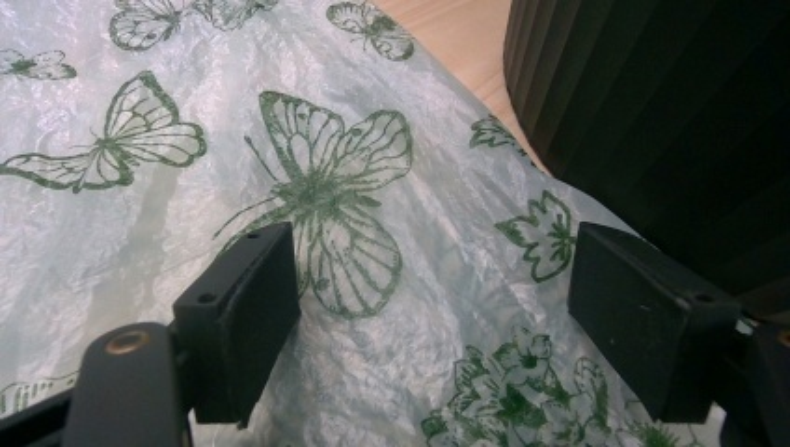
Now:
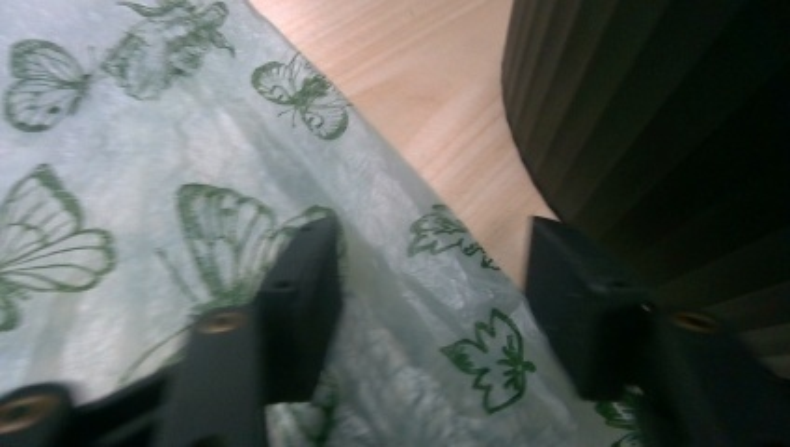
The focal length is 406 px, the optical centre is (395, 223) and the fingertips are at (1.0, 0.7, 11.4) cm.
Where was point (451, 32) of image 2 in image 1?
[457, 16]
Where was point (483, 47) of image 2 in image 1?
[487, 29]
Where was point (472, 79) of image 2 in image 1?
[476, 55]
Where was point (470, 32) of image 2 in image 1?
[475, 17]
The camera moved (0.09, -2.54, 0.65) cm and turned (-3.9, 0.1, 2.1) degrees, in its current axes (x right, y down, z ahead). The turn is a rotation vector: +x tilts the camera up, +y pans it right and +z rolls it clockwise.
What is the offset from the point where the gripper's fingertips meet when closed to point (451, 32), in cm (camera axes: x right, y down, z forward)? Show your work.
Match in image 1: (457, 16)
Lens distortion: small
With the camera's turn undone = (457, 16) rotated by (3.9, -0.1, -2.1) degrees = (450, -22)
Shift in y = -22 - 32 = -54 px
Pixels from centre = -22 - 223 = -245 px
Depth = (focal length * move down - pixels from centre * move ahead) / shift = (406 * (-2.54) - (-245) * 0.65) / (-54) = (-1031.24 - (-159.25)) / (-54) = -871.99 / (-54) = 16.1 cm
Right of the camera = (x - centre x) * depth / focal length = (451 - 395) * 16.1 / 406 = 2.2 cm
Down from the camera = (y - centre y) * depth / focal length = (32 - 223) * 16.1 / 406 = -7.6 cm
From the fingertips = (right, down, depth) - fingertips = (2.2, -7.6, 16.1) - (1.0, 0.7, 11.4) = (1.2, -8.3, 4.7) cm
Between the fingers? no
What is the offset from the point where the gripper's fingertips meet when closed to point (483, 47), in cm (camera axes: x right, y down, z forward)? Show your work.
Match in image 1: (487, 29)
Lens distortion: small
With the camera's turn undone = (487, 29) rotated by (3.9, -0.1, -2.1) degrees = (482, -9)
Shift in y = -9 - 47 = -56 px
Pixels from centre = -9 - 223 = -232 px
Depth = (focal length * move down - pixels from centre * move ahead) / shift = (406 * (-2.54) - (-232) * 0.65) / (-56) = (-1031.24 - (-150.8)) / (-56) = -880.44 / (-56) = 15.7 cm
Right of the camera = (x - centre x) * depth / focal length = (483 - 395) * 15.7 / 406 = 3.4 cm
Down from the camera = (y - centre y) * depth / focal length = (47 - 223) * 15.7 / 406 = -6.8 cm
From the fingertips = (right, down, depth) - fingertips = (3.4, -6.8, 15.7) - (1.0, 0.7, 11.4) = (2.4, -7.5, 4.3) cm
Between the fingers? no
